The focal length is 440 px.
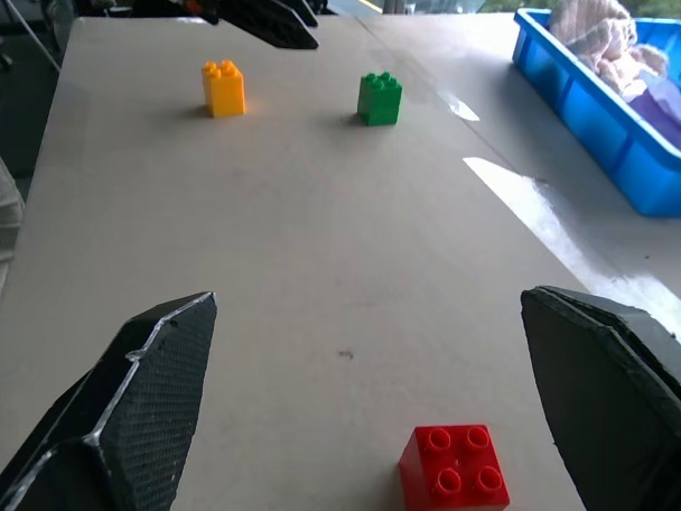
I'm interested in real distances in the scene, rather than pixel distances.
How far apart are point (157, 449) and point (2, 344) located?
0.208m

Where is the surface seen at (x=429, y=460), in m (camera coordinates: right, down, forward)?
(0.034, 0.077, 0.165)

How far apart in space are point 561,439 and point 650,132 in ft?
1.034

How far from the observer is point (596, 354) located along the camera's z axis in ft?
0.233

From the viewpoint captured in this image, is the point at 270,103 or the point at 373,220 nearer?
the point at 373,220

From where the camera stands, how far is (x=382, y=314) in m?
0.252

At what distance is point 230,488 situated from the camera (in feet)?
0.594

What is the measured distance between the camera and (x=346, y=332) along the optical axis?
24.2cm

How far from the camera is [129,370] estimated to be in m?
0.064

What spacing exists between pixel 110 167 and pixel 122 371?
0.320 m

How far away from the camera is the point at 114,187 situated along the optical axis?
319 mm

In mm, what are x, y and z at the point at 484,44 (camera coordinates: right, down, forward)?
(196, -287, 597)

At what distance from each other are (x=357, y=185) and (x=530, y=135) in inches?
7.62

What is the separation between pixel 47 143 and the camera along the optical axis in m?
0.355

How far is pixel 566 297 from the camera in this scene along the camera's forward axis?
0.086m

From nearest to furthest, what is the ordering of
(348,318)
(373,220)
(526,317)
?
(526,317), (348,318), (373,220)

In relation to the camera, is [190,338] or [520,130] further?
[520,130]

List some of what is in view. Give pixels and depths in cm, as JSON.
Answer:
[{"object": "red cube", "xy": [454, 475], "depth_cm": 15.6}]
